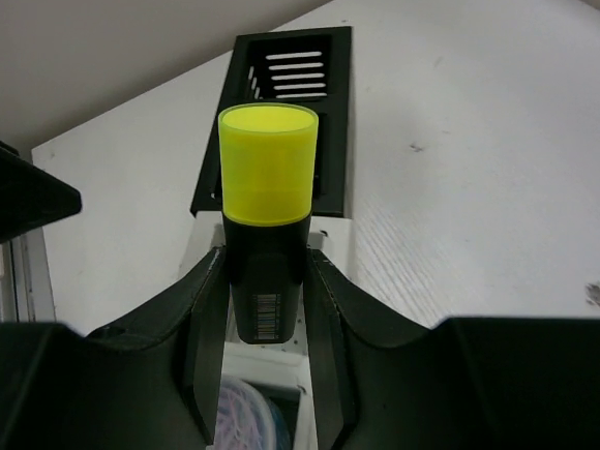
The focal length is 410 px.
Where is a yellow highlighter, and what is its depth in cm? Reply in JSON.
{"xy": [267, 140], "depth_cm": 10.4}
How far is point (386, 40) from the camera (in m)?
0.521
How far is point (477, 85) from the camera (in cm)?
45.2
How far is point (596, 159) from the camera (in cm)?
37.7
